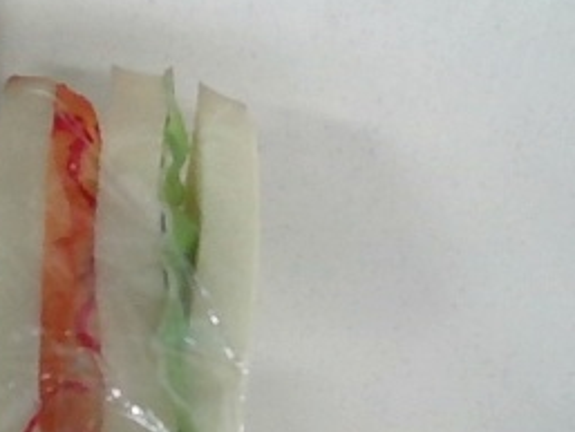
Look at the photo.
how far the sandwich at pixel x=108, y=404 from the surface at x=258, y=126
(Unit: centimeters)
Around 11.6 cm, point to point.

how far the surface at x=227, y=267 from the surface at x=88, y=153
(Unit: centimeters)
Around 3.4 cm, point to point.

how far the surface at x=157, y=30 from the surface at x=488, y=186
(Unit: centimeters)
Around 10.0 cm, point to point.

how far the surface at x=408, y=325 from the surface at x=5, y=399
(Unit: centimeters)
Around 14.7 cm, point to point.

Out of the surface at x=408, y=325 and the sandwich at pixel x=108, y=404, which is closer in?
It looks like the sandwich at pixel x=108, y=404 is nearer.

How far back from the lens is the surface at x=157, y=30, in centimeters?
22.8 cm.

